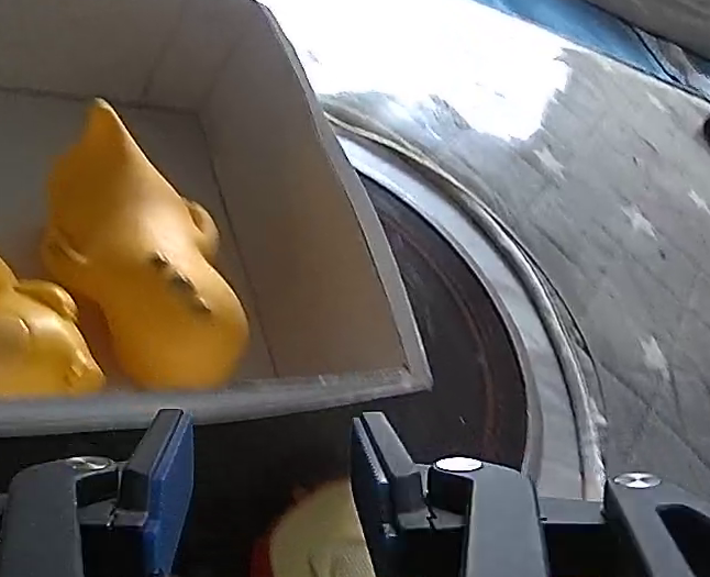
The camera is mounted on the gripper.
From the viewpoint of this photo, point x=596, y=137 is 55 centimeters away.
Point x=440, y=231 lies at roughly 40 centimeters from the camera.
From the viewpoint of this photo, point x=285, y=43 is 30 centimeters away.
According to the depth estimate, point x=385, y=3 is 53 centimeters from the camera.
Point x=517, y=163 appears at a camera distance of 47 centimeters.
